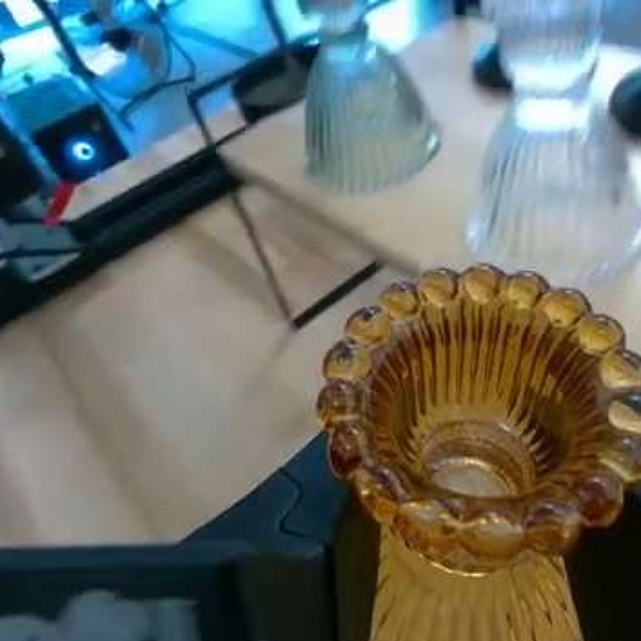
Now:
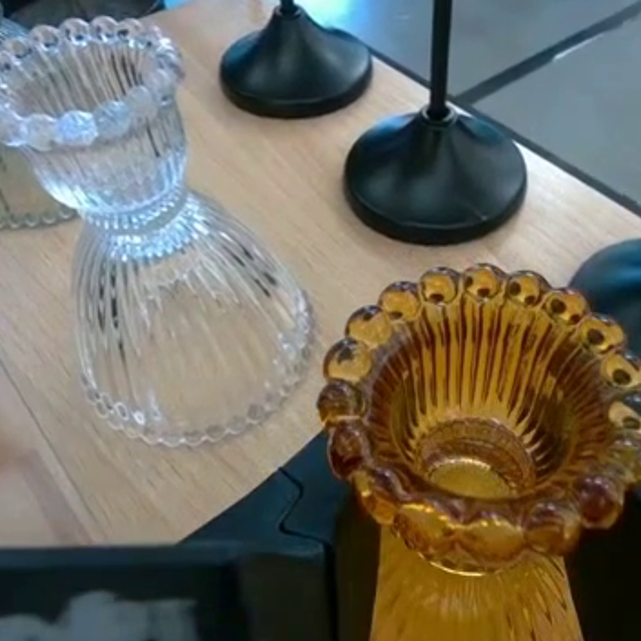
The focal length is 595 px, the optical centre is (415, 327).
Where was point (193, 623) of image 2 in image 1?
on the gripper
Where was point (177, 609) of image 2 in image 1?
on the gripper
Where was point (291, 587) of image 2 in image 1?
on the gripper
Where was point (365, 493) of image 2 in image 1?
on the gripper
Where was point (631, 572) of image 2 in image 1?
on the gripper
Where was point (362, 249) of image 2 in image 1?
out of view
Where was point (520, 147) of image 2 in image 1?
out of view
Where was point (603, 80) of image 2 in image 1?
out of view
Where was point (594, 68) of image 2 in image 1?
out of view
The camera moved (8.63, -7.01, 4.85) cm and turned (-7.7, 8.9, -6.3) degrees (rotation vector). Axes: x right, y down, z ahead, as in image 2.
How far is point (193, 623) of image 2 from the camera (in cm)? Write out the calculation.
Match in image 1: it moves with the camera, so can't triangulate
Depth: about 3.5 cm
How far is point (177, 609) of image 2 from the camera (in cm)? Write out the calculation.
Match in image 1: it moves with the camera, so can't triangulate
Depth: about 3.4 cm
